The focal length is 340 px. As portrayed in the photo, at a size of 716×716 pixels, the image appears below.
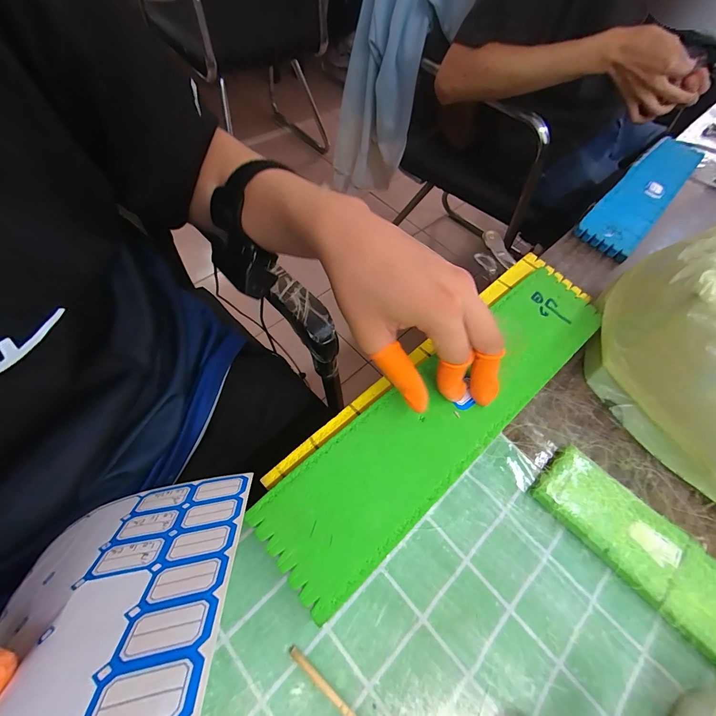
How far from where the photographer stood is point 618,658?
0.726 feet

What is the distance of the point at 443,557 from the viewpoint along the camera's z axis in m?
0.239

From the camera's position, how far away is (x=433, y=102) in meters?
0.769

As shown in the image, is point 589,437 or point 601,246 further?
point 601,246

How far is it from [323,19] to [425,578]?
62.49 inches

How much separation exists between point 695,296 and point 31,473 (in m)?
0.453

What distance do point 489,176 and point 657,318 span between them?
669 mm

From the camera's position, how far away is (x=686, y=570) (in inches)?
9.42

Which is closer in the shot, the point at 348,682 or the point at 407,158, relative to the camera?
the point at 348,682

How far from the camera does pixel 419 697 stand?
20.2cm

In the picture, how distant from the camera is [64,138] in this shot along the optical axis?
0.570 feet

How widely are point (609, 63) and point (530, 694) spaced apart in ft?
2.644

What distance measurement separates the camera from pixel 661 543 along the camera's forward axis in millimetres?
247

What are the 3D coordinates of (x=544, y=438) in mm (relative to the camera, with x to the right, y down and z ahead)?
(158, 69, 291)

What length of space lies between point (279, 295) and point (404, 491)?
0.820ft

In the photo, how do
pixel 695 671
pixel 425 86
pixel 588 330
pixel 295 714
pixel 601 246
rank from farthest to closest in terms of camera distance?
pixel 425 86 > pixel 601 246 > pixel 588 330 > pixel 695 671 > pixel 295 714

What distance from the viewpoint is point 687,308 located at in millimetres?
241

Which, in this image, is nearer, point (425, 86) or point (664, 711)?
point (664, 711)

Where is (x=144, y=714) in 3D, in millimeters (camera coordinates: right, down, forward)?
(-57, 95, 91)

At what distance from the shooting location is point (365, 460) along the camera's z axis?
0.794 feet

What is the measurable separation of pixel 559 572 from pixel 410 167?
945 mm

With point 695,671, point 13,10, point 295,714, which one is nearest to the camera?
point 13,10

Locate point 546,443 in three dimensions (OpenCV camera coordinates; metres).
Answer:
(0.159, 0.072, 0.288)
